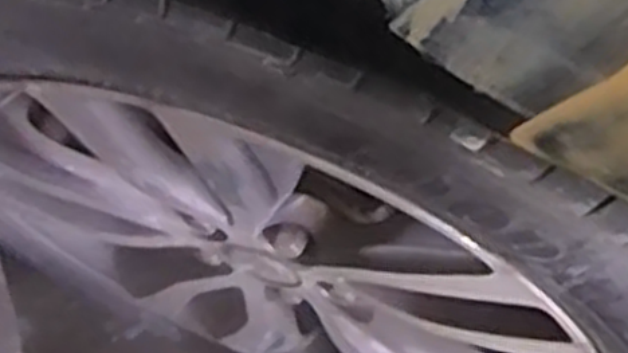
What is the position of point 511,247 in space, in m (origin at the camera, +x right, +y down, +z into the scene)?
(0.084, 0.030, 0.431)

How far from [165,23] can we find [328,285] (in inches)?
11.43

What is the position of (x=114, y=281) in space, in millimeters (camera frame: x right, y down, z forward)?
(-160, 84, 815)

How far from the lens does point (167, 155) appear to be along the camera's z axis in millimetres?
553

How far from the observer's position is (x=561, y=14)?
0.810 feet

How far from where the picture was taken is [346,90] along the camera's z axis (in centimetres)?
38.8

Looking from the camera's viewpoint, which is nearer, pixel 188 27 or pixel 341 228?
pixel 188 27

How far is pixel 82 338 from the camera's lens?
0.983m

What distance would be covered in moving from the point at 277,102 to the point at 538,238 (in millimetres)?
122

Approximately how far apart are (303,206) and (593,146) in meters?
0.316

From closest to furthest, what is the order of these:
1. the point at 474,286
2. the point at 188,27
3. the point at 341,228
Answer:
the point at 188,27 → the point at 474,286 → the point at 341,228

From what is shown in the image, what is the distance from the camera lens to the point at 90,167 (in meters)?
0.632

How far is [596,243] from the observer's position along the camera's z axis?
41.8 centimetres

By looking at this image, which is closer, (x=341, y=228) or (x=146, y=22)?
(x=146, y=22)

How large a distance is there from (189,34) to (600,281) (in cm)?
20.6

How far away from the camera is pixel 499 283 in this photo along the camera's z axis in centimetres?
49.5

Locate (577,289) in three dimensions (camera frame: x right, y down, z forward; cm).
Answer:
(11.7, 5.0, 45.1)

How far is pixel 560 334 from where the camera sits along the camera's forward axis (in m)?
0.534

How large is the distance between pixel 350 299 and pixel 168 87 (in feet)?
0.852

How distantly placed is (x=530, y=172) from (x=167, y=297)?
465 mm

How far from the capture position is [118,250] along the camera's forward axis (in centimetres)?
76.3

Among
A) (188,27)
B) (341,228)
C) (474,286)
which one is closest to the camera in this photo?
(188,27)

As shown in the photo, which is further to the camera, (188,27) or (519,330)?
(519,330)
